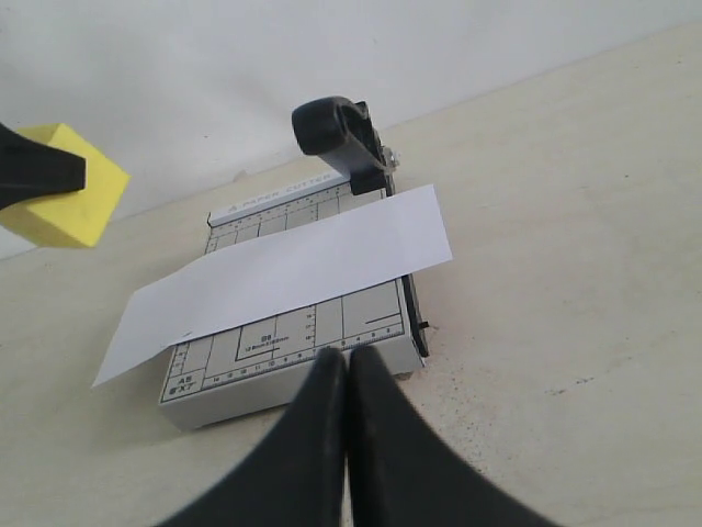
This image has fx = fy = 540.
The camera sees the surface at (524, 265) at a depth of 39.1 centimetres.
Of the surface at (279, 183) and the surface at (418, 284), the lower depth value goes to the surface at (418, 284).
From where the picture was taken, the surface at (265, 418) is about 36.9 centimetres away.
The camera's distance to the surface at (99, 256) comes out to 64.7 centimetres.
